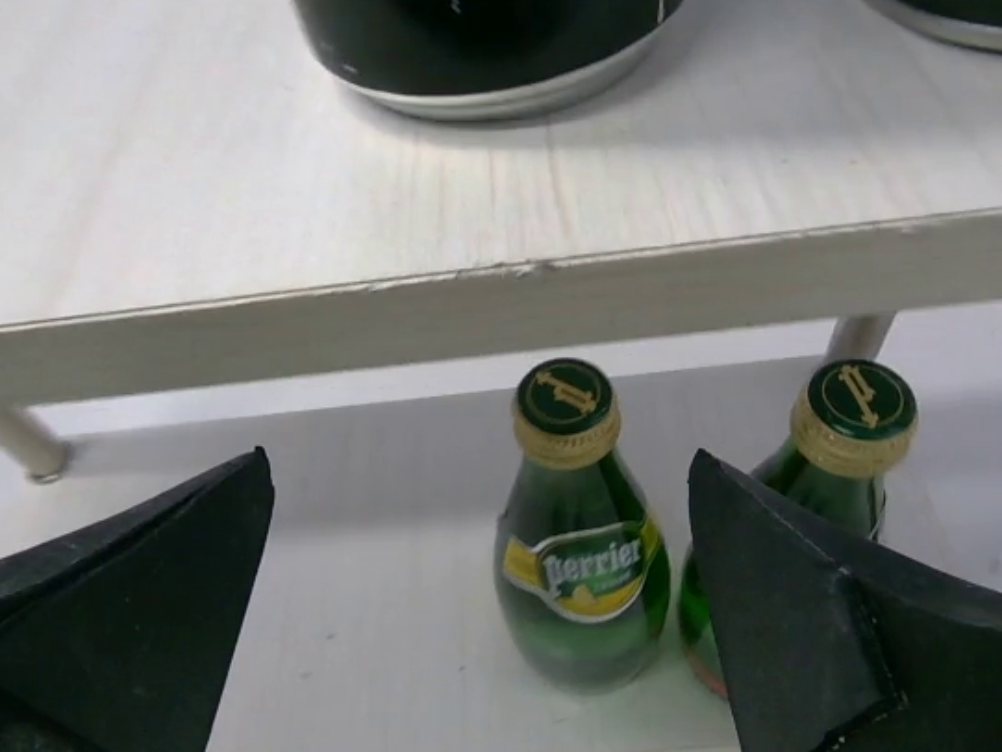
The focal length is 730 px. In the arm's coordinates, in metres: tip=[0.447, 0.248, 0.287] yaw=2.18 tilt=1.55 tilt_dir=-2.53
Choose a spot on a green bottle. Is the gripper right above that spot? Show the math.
Green bottle: at (584, 580)
Spot straight below the gripper: (561, 722)
Gap right in the picture ≈ 0.017 m
Gap up in the picture ≈ 0.012 m
Picture right, in the arm's axes = (cos(yaw), sin(yaw)) = (cos(2.18), sin(2.18)) = (-0.572, 0.820)
Picture up, in the arm's axes = (-sin(yaw), cos(yaw)) = (-0.820, -0.572)
Move = gap right * picture right + gap up * picture up = 0.017 * (-0.572, 0.820) + 0.012 * (-0.820, -0.572) = (-0.020, 0.007) m
Target = tip + move = (0.447, 0.248) + (-0.020, 0.007) = (0.427, 0.255) m
Length of the move = sqrt((-0.020)^2 + 0.007^2) = 0.021 m
Lined up (within 0.02 m)? 0.021 >= 0.02, so no
